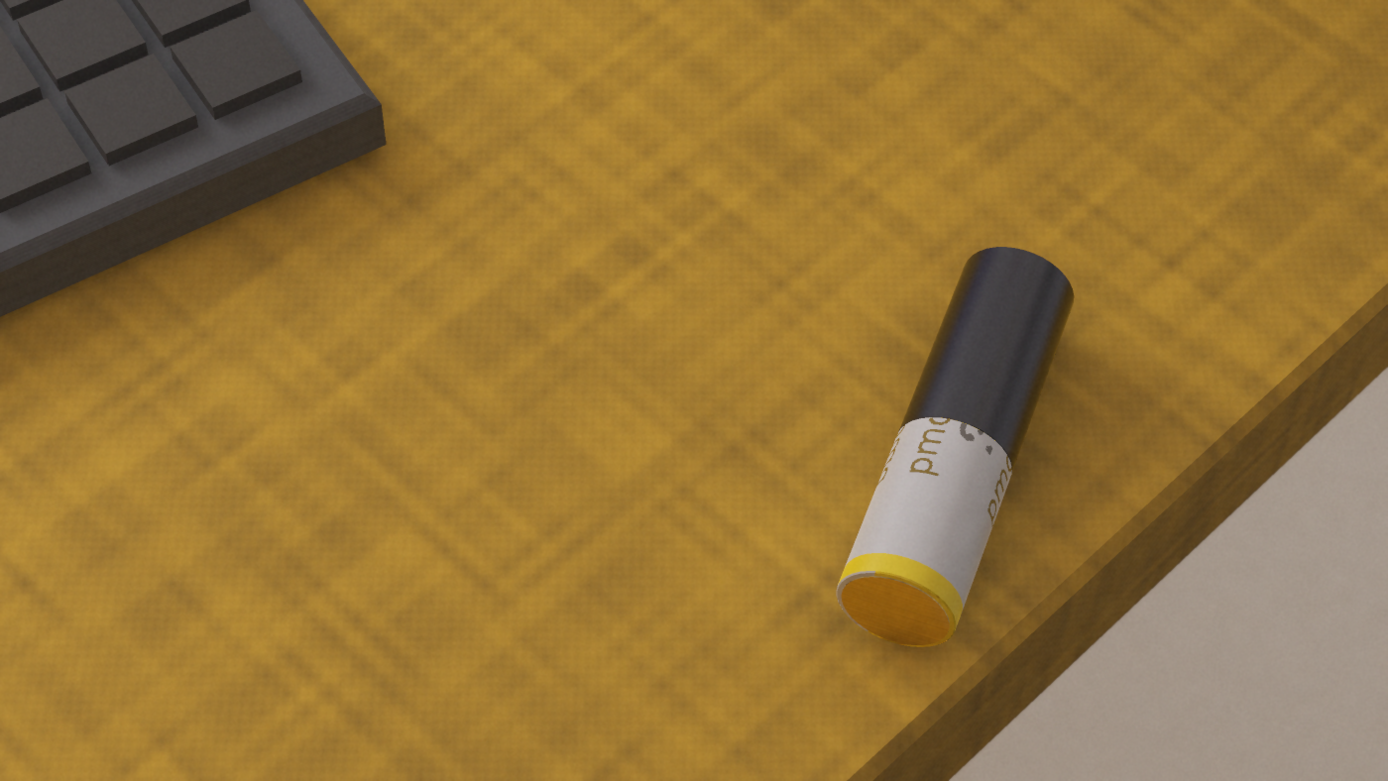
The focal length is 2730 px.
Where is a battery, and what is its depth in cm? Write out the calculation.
Location: (956, 449)
Edges: (901, 425), (1014, 466)
Size in pixels = sqrt((1014 - 901)^2 + (466 - 425)^2) = 120 px
Physical size: about 1.8 cm
Depth = focal length * physical size / size in pixels = 2730 * 1.8 / 120 = 41.0 cm
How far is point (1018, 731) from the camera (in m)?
1.33
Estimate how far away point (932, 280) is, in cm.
44.5
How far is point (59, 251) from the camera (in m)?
0.43
